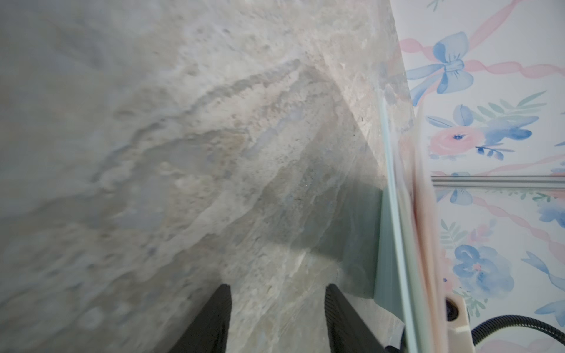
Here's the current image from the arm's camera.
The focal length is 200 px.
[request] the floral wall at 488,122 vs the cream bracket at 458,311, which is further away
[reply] the floral wall
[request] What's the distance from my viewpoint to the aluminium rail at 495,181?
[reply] approx. 67.5 cm
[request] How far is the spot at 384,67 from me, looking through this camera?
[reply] approx. 28.6 cm
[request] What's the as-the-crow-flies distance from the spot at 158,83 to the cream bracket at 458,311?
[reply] approx. 30.1 cm
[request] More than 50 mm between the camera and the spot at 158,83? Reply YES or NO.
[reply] YES
